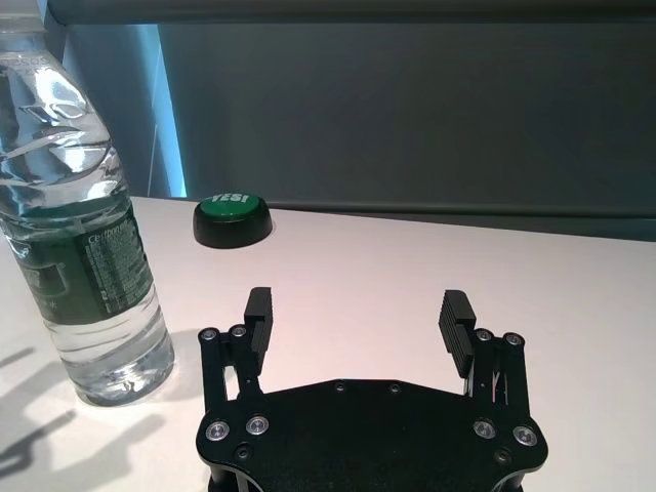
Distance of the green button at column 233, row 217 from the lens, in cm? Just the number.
41.8
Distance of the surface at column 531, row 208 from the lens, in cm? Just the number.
80.5
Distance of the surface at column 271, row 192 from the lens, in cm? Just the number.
105.9
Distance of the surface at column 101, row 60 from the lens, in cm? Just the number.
78.3
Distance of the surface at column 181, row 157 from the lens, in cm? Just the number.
104.3
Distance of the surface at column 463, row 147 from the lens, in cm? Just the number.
96.4
